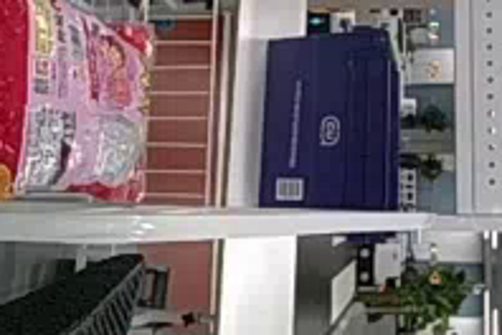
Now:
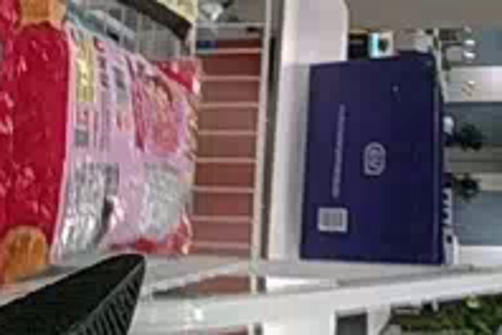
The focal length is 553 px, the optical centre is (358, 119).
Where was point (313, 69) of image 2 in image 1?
[271, 44]
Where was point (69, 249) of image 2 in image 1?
[31, 184]
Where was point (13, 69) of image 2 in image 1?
out of view
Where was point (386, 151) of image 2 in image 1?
[341, 123]
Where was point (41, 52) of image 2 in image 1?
[3, 7]
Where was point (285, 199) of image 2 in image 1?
[243, 169]
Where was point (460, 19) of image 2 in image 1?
out of view
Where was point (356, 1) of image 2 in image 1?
out of view
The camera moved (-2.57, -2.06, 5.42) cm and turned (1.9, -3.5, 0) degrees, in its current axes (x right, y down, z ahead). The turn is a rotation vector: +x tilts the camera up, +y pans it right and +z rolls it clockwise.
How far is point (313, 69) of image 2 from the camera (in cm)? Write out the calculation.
In image 1: (271, 44)
Lens distortion: small
With the camera's turn undone = (271, 44) rotated by (-1.9, 3.5, 0) degrees = (306, 63)
Parallax in x = 306 - 313 = -7 px, too small to triangulate
Depth: about 143.2 cm
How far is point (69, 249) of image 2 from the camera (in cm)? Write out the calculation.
In image 1: (31, 184)
Lens distortion: small
With the camera's turn undone = (31, 184) rotated by (-1.9, 3.5, 0) degrees = (74, 200)
Parallax in y = 200 - 249 = -49 px
Pixels from centre = 200 - 119 = 81 px
Depth = (focal length * move down - pixels from centre * move ahead) / parallax = (553 * (-2.06) - 81 * 5.42) / (-49) = (-1139.18 - 439.02) / (-49) = -1578.2 / (-49) = 32.2 cm
